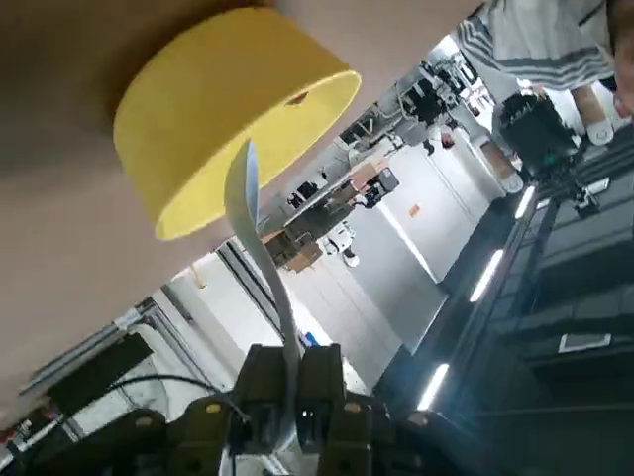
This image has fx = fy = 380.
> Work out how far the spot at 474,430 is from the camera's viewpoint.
393.1 centimetres from the camera.
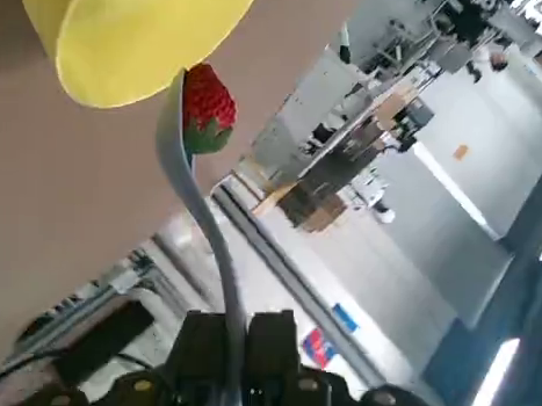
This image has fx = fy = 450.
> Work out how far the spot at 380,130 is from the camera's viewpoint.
255.5 centimetres from the camera.
